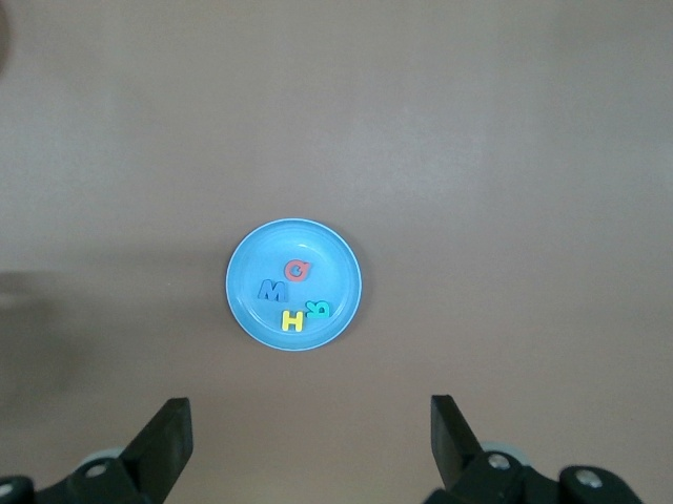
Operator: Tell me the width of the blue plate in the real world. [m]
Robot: 0.197m
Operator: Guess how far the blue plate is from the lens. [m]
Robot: 0.609m
